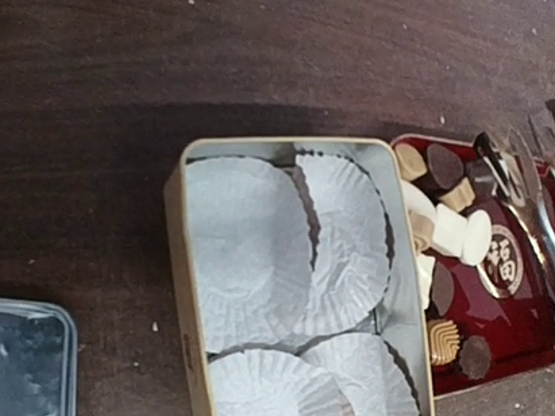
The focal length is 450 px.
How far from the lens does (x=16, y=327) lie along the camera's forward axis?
0.192m

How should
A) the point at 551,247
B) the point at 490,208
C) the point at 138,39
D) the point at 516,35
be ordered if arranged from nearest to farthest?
1. the point at 138,39
2. the point at 551,247
3. the point at 490,208
4. the point at 516,35

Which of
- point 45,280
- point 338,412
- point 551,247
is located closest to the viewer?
point 45,280

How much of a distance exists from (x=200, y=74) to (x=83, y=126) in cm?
7.6

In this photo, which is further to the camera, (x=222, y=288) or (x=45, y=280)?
(x=222, y=288)

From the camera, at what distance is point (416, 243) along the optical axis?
0.861ft

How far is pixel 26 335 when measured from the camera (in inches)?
7.58

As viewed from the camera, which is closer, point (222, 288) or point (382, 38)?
point (222, 288)

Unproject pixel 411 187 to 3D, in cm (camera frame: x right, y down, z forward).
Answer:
(8.6, -1.4, 28.4)

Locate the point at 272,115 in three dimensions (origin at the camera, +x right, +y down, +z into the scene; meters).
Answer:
(-0.003, -0.056, 0.272)

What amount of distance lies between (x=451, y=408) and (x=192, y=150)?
0.238 metres

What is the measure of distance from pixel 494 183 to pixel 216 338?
21.6cm

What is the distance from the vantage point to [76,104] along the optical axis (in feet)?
0.749

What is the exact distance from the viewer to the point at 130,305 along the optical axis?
0.217 meters

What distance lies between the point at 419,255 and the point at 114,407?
0.637 feet

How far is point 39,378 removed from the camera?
190 mm

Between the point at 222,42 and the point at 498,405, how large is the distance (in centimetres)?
32.2

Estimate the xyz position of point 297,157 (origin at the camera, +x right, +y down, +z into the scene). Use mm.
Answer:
(11, -26, 236)

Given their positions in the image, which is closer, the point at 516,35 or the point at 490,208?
the point at 490,208

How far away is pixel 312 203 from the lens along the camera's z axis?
23.2 cm

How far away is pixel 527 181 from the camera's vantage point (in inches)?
11.09

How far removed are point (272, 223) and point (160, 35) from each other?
13.2 centimetres

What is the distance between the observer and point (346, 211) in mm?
238
